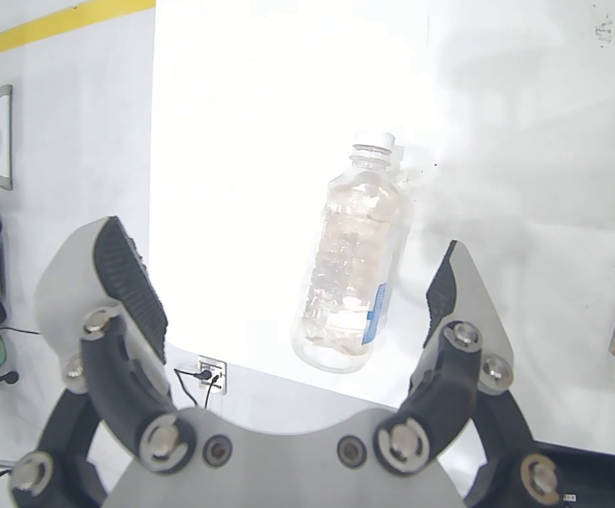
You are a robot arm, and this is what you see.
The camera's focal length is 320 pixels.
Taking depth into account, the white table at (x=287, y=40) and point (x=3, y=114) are 67.9 inches apart.
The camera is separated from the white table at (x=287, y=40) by 10.7 inches.
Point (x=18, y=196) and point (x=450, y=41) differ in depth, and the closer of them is point (x=450, y=41).
